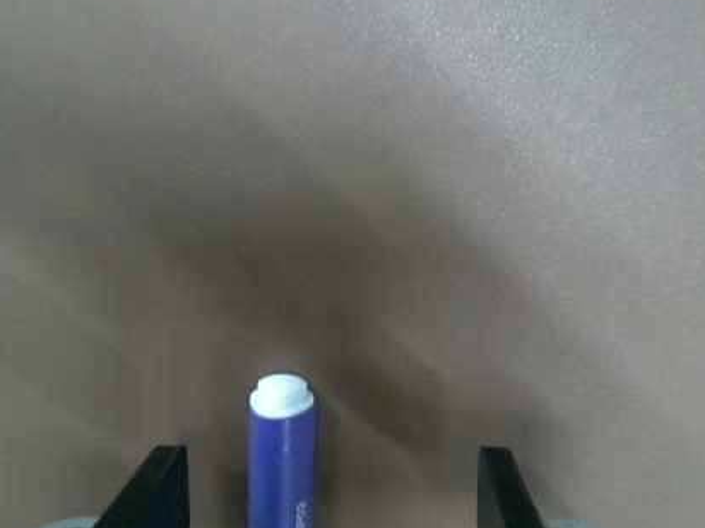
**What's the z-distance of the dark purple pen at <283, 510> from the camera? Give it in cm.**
around 15.4 centimetres

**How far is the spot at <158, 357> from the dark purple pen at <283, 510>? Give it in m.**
around 0.046 metres

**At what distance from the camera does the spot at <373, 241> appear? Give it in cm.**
around 15.2 centimetres

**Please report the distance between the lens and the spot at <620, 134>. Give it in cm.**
around 14.3 centimetres

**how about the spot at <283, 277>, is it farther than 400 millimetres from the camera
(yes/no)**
no

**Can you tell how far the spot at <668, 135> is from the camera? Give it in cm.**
around 14.3 centimetres

